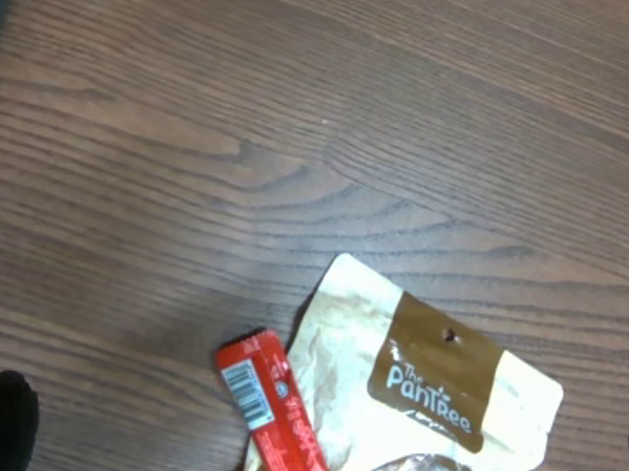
What planar move lines the claw up with the tan PanTree pouch near <432, 409>, no forward motion (centimetres)?
=> Right by 5.7 cm; down by 15.1 cm.
If we only count the gripper's forward direction, how far is the tan PanTree pouch near <432, 409> from the fingertips (centimetres)?
=> Around 14.5 cm.
